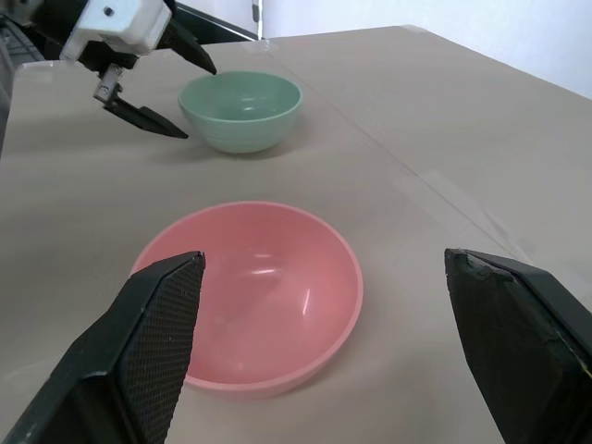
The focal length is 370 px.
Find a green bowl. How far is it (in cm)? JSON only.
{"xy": [243, 111], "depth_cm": 43.2}
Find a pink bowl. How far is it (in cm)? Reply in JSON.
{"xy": [280, 304], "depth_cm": 26.2}
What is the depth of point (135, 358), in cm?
6.1
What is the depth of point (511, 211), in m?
0.355
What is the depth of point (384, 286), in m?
0.281
